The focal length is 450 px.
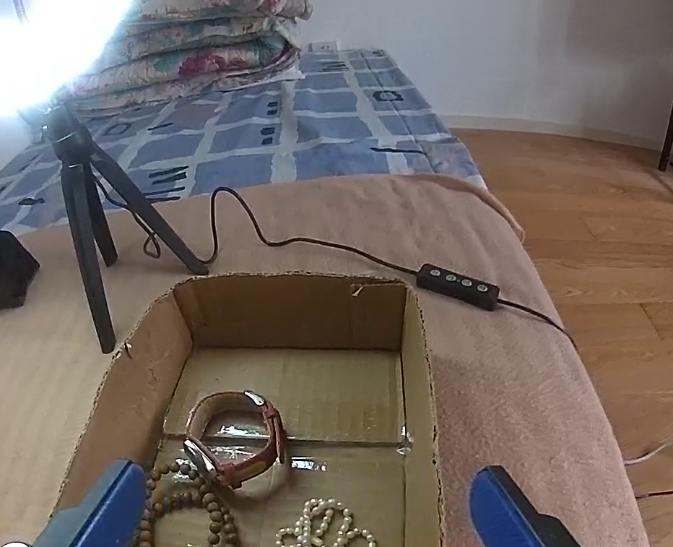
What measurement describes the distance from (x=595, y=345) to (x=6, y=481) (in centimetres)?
88.1

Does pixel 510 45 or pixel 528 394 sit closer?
pixel 528 394

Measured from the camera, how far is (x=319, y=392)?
27.8 centimetres

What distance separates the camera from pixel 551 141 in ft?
4.92

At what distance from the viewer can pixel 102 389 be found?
0.702 feet

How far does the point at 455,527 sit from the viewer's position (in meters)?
0.21

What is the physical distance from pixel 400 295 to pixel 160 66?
3.155ft

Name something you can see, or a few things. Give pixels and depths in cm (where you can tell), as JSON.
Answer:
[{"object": "white pearl strand", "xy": [328, 543]}, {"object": "leather-strap watch", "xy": [238, 438], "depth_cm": 25.0}, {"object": "cardboard box", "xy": [419, 386]}]

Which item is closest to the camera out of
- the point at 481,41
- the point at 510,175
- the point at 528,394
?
the point at 528,394

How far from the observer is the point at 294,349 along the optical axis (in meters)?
0.31

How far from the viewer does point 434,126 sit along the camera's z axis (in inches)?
28.25

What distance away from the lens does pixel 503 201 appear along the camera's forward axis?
1136 mm

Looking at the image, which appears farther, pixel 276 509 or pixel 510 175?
pixel 510 175

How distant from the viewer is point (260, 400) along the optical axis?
0.25m

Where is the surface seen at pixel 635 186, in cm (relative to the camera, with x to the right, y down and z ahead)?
(101.4, -33.6, 124.9)

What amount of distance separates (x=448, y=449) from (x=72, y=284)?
392mm

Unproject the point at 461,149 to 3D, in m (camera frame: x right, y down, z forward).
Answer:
(0.184, -0.187, 0.623)

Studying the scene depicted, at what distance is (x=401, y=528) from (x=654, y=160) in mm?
1885
